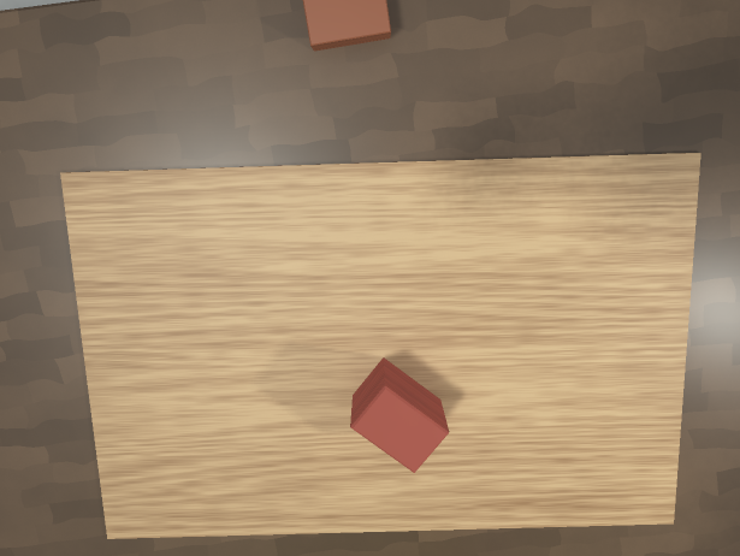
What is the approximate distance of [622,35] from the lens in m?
0.409

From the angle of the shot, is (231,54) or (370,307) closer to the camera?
(231,54)

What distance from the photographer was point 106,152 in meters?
0.424

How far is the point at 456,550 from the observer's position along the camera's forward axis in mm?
484

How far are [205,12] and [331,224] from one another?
0.151 meters

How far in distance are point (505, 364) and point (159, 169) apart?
26.4 centimetres

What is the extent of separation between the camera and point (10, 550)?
1.590 feet

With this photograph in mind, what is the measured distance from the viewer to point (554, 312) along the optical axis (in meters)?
0.443

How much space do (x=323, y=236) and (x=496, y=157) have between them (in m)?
0.123

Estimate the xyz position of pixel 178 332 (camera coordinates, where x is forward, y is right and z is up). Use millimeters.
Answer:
(447, -129, -37)

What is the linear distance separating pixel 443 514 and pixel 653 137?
0.966 feet

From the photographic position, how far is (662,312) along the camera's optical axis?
17.44 inches

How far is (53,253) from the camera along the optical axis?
0.438 metres

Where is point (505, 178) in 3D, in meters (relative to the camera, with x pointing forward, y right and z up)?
(0.425, 0.087, 0.064)

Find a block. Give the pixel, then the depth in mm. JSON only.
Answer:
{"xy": [398, 415], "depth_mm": 401}

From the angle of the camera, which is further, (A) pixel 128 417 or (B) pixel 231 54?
(A) pixel 128 417

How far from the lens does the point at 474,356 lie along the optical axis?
17.71 inches
